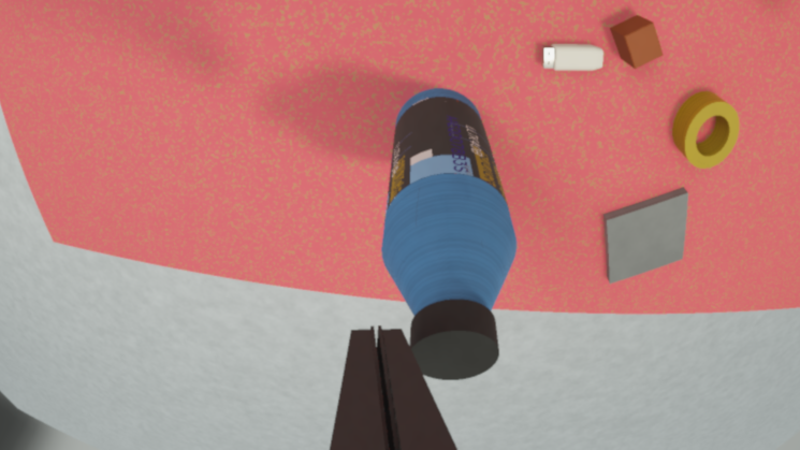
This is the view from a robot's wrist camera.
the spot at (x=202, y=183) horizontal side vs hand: left
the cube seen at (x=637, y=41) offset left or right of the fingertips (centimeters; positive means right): +16.0
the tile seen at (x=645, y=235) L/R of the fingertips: right
